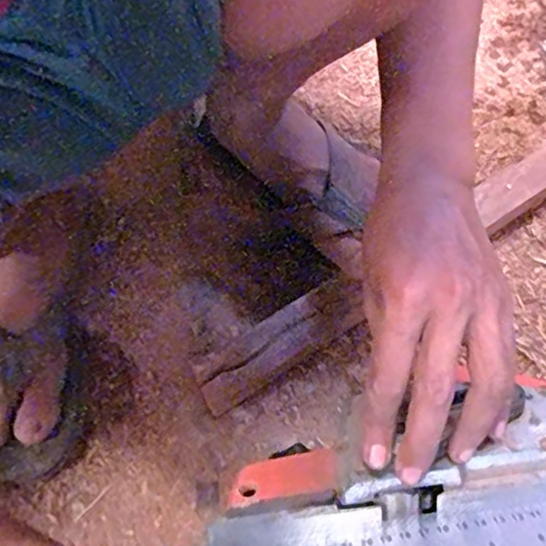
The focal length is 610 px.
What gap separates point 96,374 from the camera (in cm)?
55.7

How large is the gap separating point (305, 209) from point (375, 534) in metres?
0.267

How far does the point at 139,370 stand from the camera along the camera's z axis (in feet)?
1.796

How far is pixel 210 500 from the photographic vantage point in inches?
18.77

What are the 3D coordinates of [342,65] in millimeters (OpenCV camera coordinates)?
(77, -224, 644)

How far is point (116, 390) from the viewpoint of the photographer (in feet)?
1.798

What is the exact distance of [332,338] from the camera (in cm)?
51.2

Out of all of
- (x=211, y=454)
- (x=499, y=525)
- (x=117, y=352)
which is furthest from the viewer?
(x=117, y=352)

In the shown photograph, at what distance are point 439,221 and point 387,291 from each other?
0.056 meters

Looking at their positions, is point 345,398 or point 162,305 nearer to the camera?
point 345,398

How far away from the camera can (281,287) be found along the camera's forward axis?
1.731 feet

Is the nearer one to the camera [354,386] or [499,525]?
[499,525]

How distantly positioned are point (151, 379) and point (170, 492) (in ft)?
0.313

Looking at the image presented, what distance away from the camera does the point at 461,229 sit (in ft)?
1.079

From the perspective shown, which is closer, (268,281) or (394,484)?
(394,484)

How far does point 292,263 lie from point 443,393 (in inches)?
9.95

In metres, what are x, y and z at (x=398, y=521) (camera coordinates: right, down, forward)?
(0.068, 0.133, 0.325)

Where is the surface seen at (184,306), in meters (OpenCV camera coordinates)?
(-0.076, 0.029, 0.554)

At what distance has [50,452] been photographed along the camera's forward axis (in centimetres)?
53.3

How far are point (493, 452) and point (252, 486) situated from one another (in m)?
0.137

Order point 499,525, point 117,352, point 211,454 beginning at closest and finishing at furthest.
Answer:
point 499,525
point 211,454
point 117,352

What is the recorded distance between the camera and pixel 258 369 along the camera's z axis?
50.8cm

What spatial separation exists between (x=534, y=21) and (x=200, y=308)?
47.6 centimetres
